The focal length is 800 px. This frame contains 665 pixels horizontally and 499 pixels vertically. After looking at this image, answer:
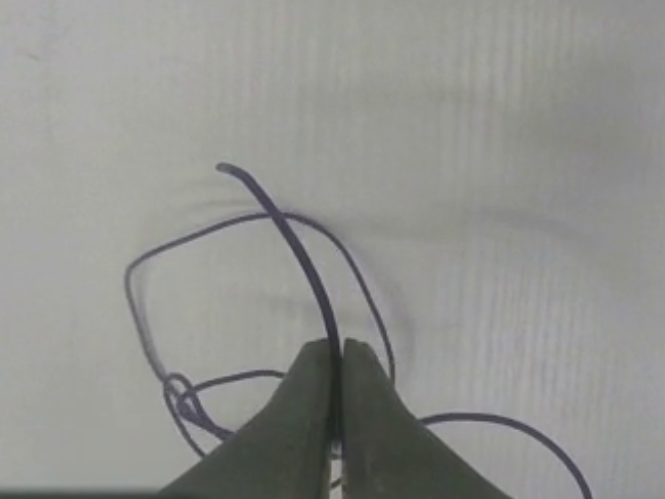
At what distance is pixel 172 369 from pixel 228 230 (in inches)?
2.40

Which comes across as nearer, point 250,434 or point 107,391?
point 250,434

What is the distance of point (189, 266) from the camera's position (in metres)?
0.288

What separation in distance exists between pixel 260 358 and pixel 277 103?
91mm

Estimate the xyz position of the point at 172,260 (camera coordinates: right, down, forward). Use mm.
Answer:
(-58, 4, 290)

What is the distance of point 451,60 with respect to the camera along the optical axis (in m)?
0.242

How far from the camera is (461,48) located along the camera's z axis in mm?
240

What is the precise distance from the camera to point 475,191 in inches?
9.75

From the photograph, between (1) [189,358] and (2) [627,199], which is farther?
(1) [189,358]

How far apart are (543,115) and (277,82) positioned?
85mm

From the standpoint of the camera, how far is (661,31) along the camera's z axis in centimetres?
22.1

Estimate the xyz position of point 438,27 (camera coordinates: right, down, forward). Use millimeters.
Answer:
(32, -66, 241)

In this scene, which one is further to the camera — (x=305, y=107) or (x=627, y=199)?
(x=305, y=107)

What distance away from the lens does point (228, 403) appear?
296 millimetres

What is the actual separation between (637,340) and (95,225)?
19.3 cm

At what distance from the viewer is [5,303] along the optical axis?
321mm

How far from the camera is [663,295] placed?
0.236m

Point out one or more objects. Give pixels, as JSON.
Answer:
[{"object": "loose purple wire", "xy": [293, 234]}]
